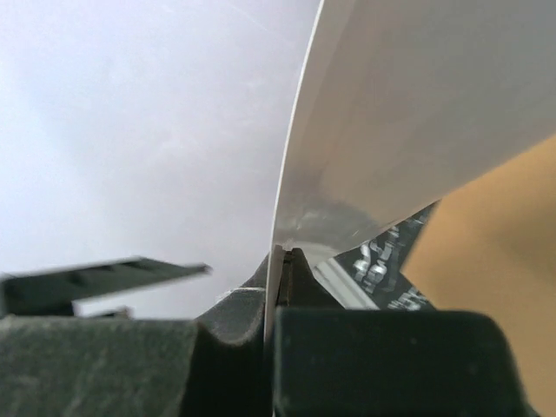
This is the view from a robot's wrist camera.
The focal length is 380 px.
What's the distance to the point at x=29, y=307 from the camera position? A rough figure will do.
About 9 in
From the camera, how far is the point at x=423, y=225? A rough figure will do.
About 19 in
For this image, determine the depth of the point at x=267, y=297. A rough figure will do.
About 4 in
